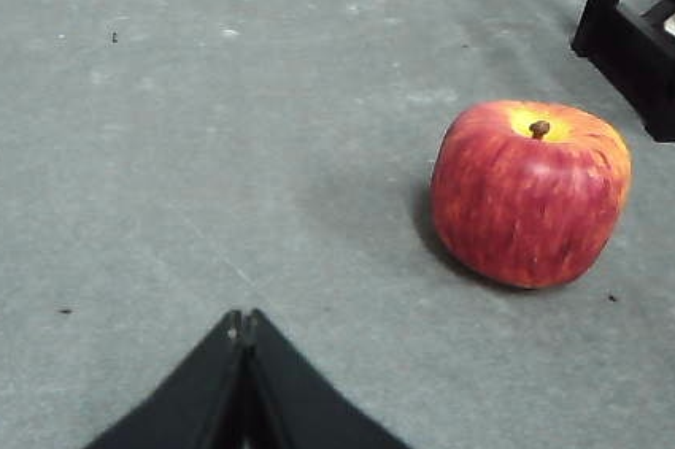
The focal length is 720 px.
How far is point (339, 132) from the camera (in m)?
0.390
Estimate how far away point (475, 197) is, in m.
0.273
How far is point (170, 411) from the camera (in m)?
0.092
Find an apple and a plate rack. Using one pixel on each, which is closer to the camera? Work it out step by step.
Apple: pixel (531, 194), depth ≈ 26.1 cm
Plate rack: pixel (663, 38), depth ≈ 41.1 cm
Compare the depths: 26.1 < 41.1
Closer: apple
